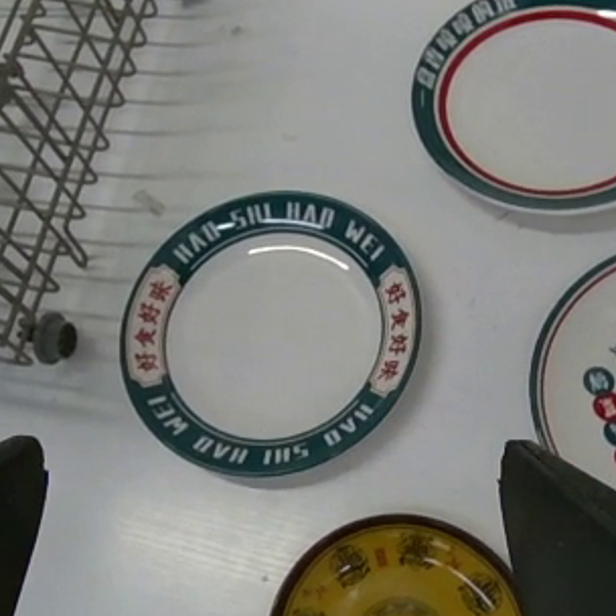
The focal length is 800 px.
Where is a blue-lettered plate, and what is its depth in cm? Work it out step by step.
Pixel: (270, 343)
Edge pixels: (205, 465), (337, 201)
Apparent size = √((337 - 205)² + (465 - 201)²) = 295 px
True size ≈ 19.7 cm
Distance from the camera = focal length × true size / apparent size = 800 × 19.7 / 295 = 53.4 cm
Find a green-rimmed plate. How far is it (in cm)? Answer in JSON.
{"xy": [562, 94], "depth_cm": 55.0}
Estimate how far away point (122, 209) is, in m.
0.594
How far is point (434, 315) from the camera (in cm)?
51.4
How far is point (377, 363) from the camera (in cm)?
50.1
